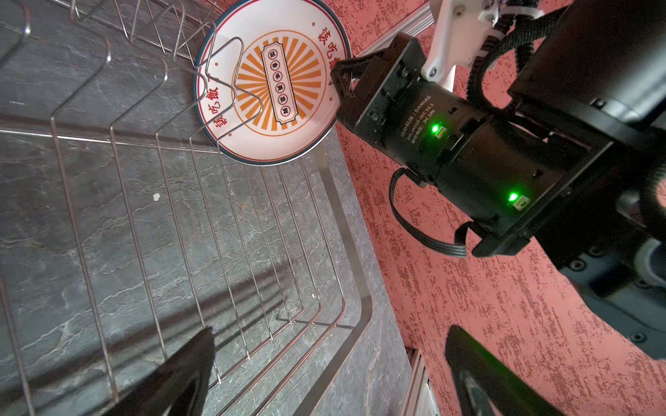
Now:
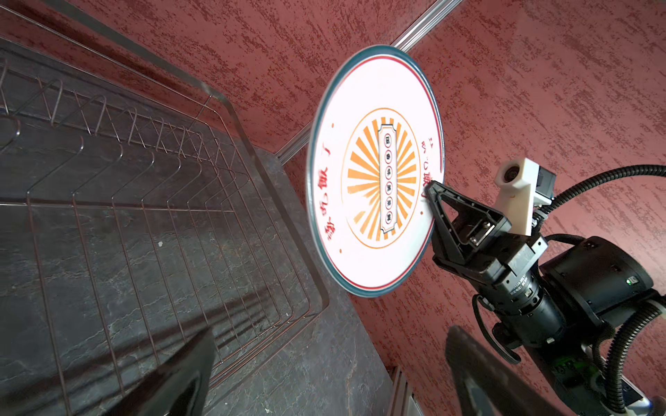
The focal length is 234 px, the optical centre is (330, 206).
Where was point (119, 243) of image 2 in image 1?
[90, 193]
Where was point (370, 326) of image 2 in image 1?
[396, 303]
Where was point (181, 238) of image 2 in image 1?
[187, 190]
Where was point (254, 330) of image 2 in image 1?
[270, 318]
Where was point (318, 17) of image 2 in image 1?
out of view
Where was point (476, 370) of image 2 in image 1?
on the gripper
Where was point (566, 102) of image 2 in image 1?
out of view
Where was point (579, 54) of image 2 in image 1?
out of view
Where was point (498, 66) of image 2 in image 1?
out of view
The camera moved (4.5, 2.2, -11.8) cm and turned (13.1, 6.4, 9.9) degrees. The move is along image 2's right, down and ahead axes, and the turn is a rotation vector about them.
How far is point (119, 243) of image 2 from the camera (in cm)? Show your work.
Same point in image 1: (90, 193)
Lens distortion: small
Corrected for the turn = (90, 193) rotated by (-13.1, -6.4, -9.9) degrees = (25, 301)
Shift in x = 25 - 119 = -94 px
Pixels from centre = 25 - 330 = -305 px
Depth = (focal length * move right - pixels from centre * move ahead) / shift = (234 * 4.5 - (-305) * (-11.8)) / (-94) = (1053 - 3599) / (-94) = -2546 / (-94) = 27.1 cm
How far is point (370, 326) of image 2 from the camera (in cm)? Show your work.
Same point in image 1: (396, 303)
Lens distortion: small, but non-square pixels can throw off triangulation
Depth ≈ 71.2 cm
